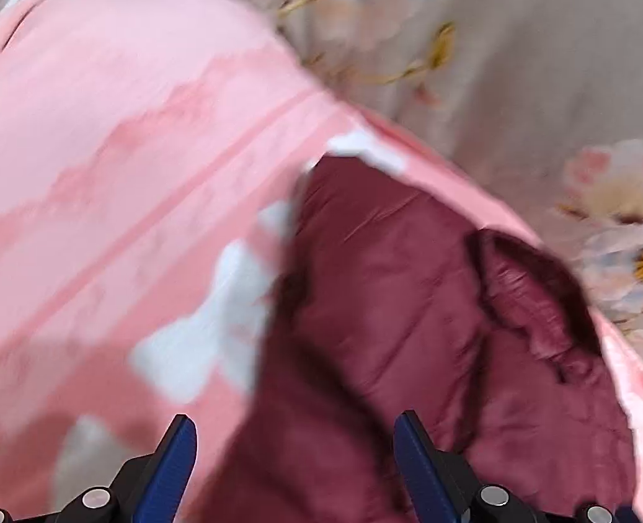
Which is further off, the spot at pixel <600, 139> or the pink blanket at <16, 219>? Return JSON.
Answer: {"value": "spot at pixel <600, 139>"}
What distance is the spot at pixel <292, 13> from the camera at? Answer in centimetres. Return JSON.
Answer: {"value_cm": 44.1}
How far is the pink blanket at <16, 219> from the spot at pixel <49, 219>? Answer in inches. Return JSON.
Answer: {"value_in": 0.8}
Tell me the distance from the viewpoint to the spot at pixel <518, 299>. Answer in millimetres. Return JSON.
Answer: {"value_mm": 393}
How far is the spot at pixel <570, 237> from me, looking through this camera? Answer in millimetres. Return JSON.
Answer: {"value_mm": 510}
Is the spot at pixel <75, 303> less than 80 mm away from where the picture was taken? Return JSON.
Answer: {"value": false}
